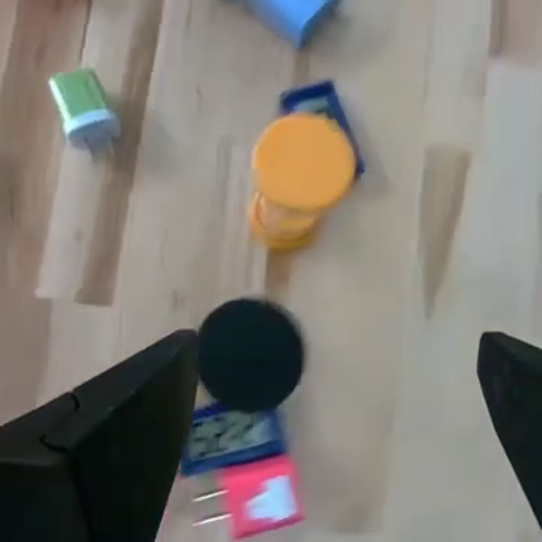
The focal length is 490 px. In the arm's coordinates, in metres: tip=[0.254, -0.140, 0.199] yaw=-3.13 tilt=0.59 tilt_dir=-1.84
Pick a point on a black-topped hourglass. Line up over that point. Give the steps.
Black-topped hourglass: pixel (252, 350)
Spot straight below the gripper: (278, 370)
Gap right in the picture ≈ -0.010 m
Gap up in the picture ≈ 0.008 m
Picture right, in the arm's axes = (cos(yaw), sin(yaw)) = (cos(-3.13), sin(-3.13)) = (-1.000, -0.012)
Picture up, in the arm's axes = (-sin(yaw), cos(yaw)) = (0.012, -1.000)
Move = gap right × picture right + gap up × picture up = -0.010 × (-1.000, -0.012) + 0.008 × (0.012, -1.000) = (0.010, -0.008) m
New position = tip + move = (0.254, -0.140) + (0.010, -0.008) = (0.264, -0.148) m
Distance to move = √(0.010² + (-0.008)²) = 0.013 m
Lined up to begin with (within 0.02 m)? 0.013 < 0.02, so yes
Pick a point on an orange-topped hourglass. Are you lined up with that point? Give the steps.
Orange-topped hourglass: pixel (301, 163)
Spot straight below the gripper: (278, 370)
Gap right in the picture ≈ 0.009 m
Gap up in the picture ≈ 0.087 m
Picture right, in the arm's axes = (cos(yaw), sin(yaw)) = (cos(-3.13), sin(-3.13)) = (-1.000, -0.012)
Picture up, in the arm's axes = (-sin(yaw), cos(yaw)) = (0.012, -1.000)
Move = gap right × picture right + gap up × picture up = 0.009 × (-1.000, -0.012) + 0.087 × (0.012, -1.000) = (-0.008, -0.087) m
New position = tip + move = (0.254, -0.140) + (-0.008, -0.087) = (0.246, -0.227) m
Distance to move = √((-0.008)² + (-0.087)²) = 0.087 m
Lined up (within 0.02 m)? 0.087 ≥ 0.02, so no
